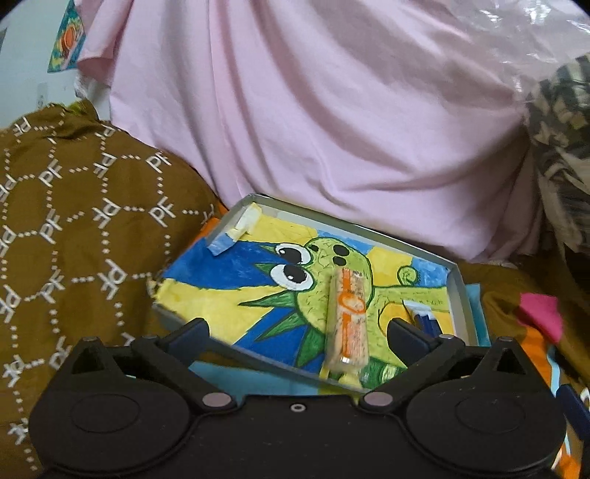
[request] Determine whether the surface at (438,318) is positioned at a distance of less than 10 centimetres from the camera.
[reply] No
[request] Determine whether the surface at (531,248) is positioned at a distance of less than 16 centimetres from the camera.
[reply] No
[request] Determine whether the surface at (238,261) is positioned at a distance of less than 20 centimetres from the camera.
[reply] No
[request] Determine whether the surface at (304,150) is positioned at a distance of less than 60 centimetres from the camera.
[reply] Yes
[request] Determine whether the surface at (268,209) is positioned at a distance of less than 30 centimetres from the camera.
[reply] No
